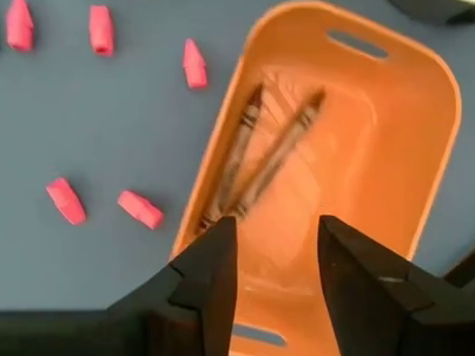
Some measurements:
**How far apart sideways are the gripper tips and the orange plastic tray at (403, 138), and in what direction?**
Looks like 7.4 cm right.

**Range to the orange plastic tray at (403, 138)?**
Roughly 20.4 cm from the viewpoint.

